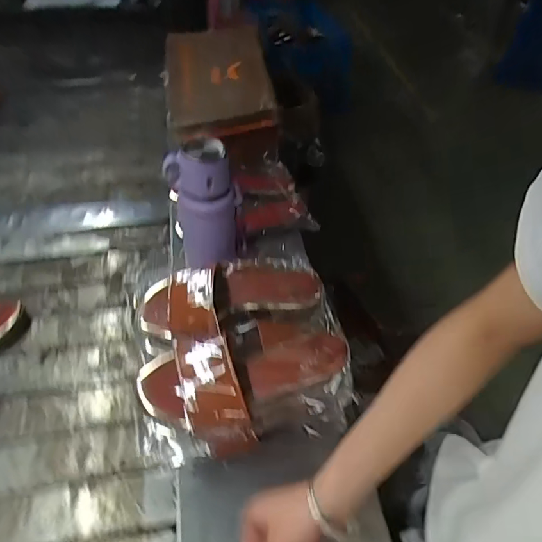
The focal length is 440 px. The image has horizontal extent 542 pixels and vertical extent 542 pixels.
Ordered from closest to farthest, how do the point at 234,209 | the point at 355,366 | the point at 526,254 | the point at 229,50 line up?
the point at 526,254
the point at 234,209
the point at 229,50
the point at 355,366

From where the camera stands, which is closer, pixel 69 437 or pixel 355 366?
pixel 69 437

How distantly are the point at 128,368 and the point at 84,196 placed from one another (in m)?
0.481

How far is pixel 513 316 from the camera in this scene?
355 millimetres

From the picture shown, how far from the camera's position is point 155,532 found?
1.710ft

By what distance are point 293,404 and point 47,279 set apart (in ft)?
1.696

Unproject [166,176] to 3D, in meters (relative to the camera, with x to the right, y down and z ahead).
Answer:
(-0.143, -0.129, 0.605)

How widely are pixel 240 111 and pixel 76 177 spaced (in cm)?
42.7

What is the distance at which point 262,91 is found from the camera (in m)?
1.035

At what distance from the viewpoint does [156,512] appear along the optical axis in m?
0.534

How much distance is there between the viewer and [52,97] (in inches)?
48.39

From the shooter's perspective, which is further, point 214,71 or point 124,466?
point 214,71

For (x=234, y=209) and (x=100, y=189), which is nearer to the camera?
(x=234, y=209)

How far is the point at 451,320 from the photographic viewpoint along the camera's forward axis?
391mm

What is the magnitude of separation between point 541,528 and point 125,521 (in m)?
0.449

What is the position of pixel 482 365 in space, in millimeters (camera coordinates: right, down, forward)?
(181, 81, 379)

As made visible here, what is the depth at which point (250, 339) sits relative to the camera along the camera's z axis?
539 millimetres

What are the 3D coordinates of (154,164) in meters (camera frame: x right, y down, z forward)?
(-0.273, -0.250, 1.037)

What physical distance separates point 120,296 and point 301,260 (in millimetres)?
333

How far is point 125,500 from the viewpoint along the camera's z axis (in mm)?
541

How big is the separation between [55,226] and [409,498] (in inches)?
30.61

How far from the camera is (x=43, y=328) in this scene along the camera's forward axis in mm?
701

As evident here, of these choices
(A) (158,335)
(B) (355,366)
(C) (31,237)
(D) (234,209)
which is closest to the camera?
(A) (158,335)
